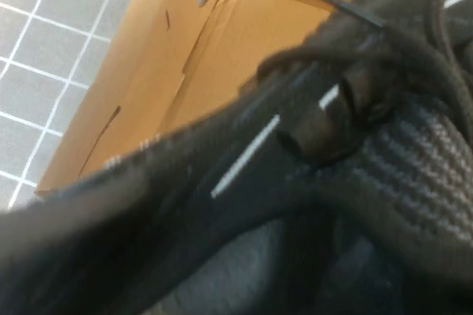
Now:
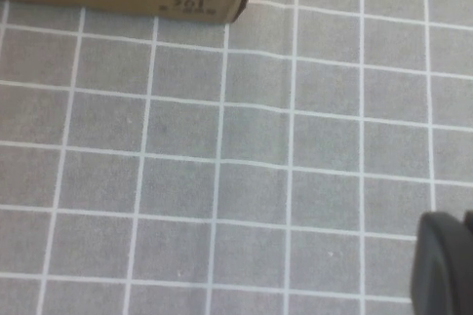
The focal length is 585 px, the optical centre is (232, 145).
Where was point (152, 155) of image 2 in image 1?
out of view
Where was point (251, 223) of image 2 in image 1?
out of view
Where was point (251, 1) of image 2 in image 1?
out of view
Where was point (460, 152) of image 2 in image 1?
out of view
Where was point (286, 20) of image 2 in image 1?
out of view
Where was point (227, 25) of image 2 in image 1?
out of view
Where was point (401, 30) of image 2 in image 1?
out of view
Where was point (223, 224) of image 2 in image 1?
out of view
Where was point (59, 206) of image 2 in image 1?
out of view
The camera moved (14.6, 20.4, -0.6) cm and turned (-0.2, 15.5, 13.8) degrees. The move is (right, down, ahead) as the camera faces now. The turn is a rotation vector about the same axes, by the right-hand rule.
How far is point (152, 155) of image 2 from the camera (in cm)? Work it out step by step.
Match in image 1: out of view, so can't triangulate
Depth ≈ 37.1 cm
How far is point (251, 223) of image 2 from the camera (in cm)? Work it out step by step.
Match in image 1: out of view, so can't triangulate
Depth ≈ 36.8 cm
